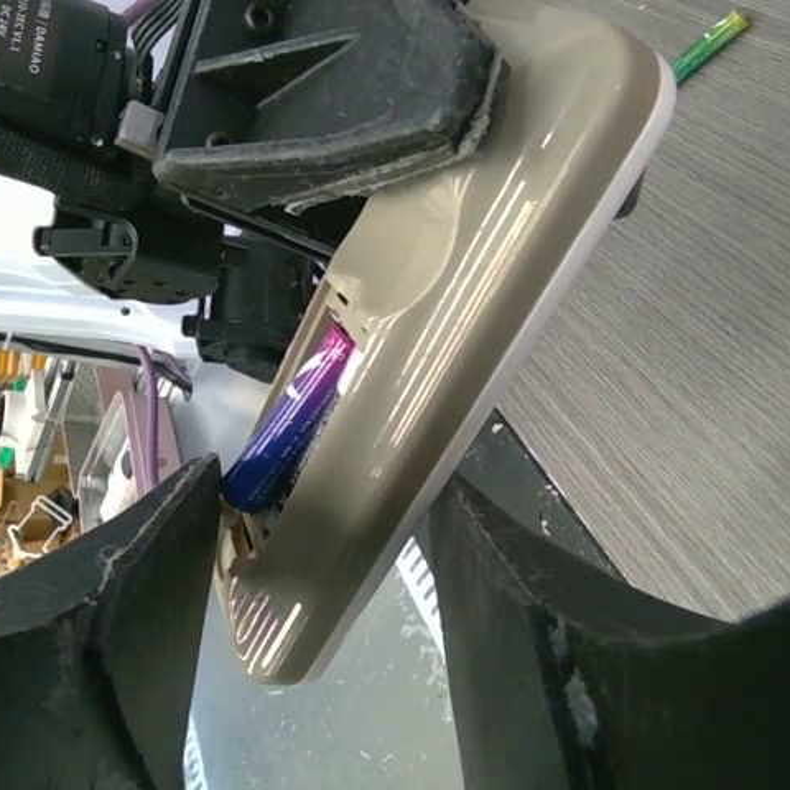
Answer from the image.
If you traced a finger across the picture starting from its left side, would it hit the purple battery @ 264,468 after the green battery @ 710,48? Format: JSON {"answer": "no"}
Suppose the purple battery @ 264,468 is to be moved into the green battery @ 710,48's column of the photo. Is the needed shift toward the left? Format: JSON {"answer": "no"}
Suppose the purple battery @ 264,468 and the green battery @ 710,48 traded spots. Would the purple battery @ 264,468 then be nearer the camera than the green battery @ 710,48? Format: JSON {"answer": "no"}
